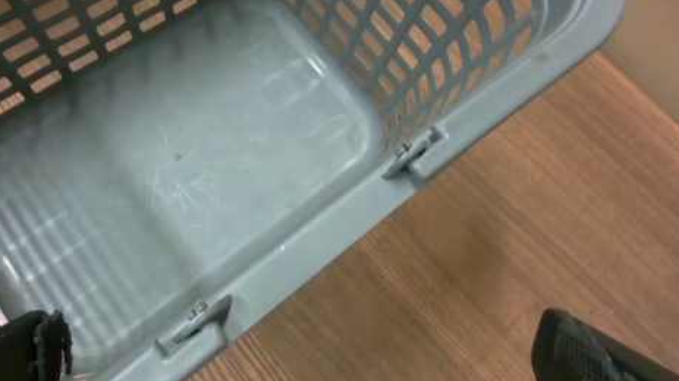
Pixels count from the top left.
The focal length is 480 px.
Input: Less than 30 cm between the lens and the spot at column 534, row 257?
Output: No
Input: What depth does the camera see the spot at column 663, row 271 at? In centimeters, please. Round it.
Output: 52 cm, roughly.
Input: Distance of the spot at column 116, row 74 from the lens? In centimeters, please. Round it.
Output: About 42 cm from the camera.
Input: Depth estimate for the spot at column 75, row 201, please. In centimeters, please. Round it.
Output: 39 cm, roughly.
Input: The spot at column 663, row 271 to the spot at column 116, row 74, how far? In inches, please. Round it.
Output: Close to 23 in.
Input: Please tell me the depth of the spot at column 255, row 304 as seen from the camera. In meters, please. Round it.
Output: The spot at column 255, row 304 sits about 0.17 m away.
